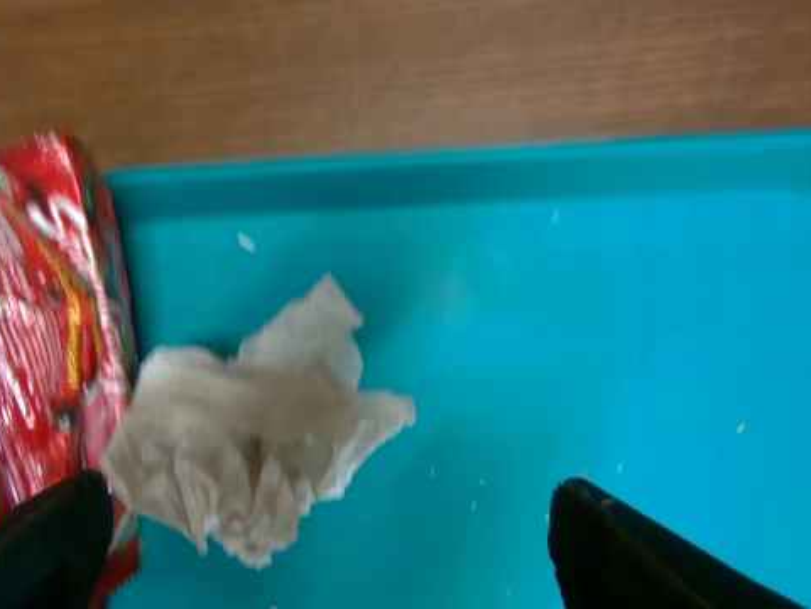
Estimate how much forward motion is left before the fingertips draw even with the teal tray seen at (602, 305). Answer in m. 0.088 meters.
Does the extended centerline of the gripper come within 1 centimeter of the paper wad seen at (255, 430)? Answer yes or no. No.
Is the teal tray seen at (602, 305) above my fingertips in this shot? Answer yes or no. Yes.
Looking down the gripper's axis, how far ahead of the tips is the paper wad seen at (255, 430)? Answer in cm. 3.6 centimeters.
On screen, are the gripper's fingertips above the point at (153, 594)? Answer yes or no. Yes.
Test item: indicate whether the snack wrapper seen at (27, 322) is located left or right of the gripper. Left.
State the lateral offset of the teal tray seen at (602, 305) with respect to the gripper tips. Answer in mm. Right by 88 millimeters.
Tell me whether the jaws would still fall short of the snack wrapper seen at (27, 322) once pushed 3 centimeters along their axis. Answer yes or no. Yes.
